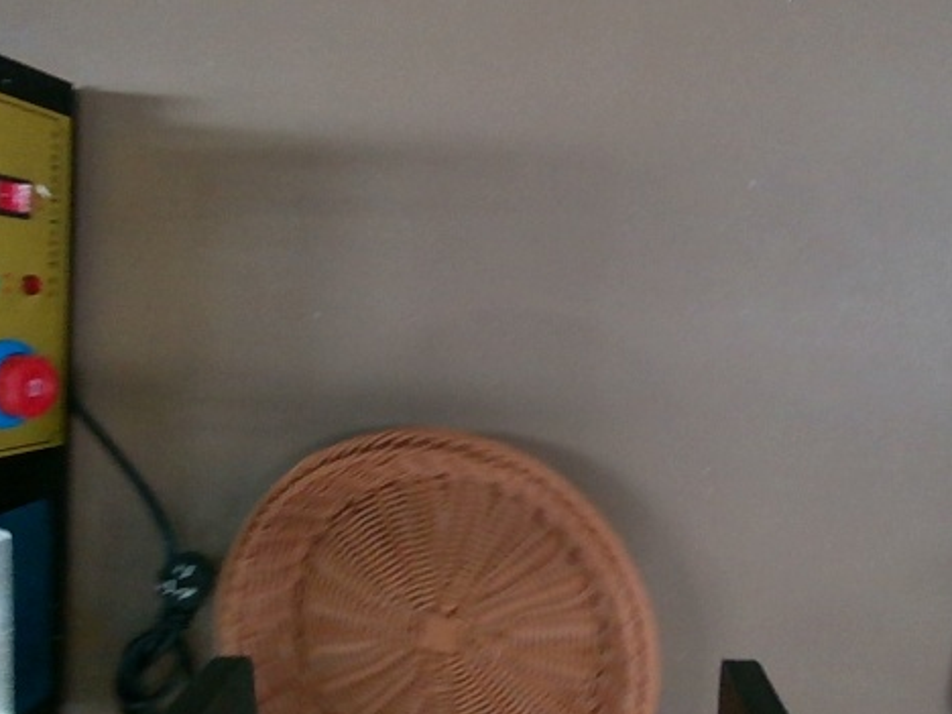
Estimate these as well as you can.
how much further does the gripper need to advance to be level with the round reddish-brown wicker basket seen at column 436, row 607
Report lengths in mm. 360 millimeters
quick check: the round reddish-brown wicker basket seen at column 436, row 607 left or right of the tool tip Left
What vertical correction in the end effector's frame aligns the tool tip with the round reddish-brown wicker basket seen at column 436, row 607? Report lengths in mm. Down: 142 millimeters
